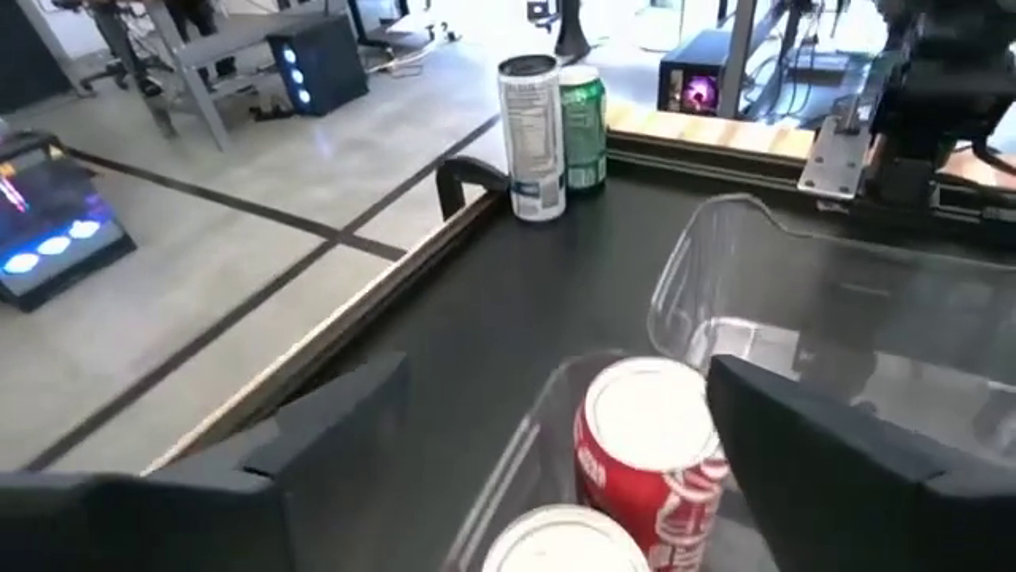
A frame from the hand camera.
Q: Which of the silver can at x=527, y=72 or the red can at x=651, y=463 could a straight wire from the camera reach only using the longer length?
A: the silver can
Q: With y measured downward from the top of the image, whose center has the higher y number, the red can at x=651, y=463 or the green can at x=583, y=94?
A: the red can
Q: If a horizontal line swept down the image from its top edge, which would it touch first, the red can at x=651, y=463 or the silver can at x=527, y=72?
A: the silver can
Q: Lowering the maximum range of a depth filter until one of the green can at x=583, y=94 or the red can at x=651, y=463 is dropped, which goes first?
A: the green can
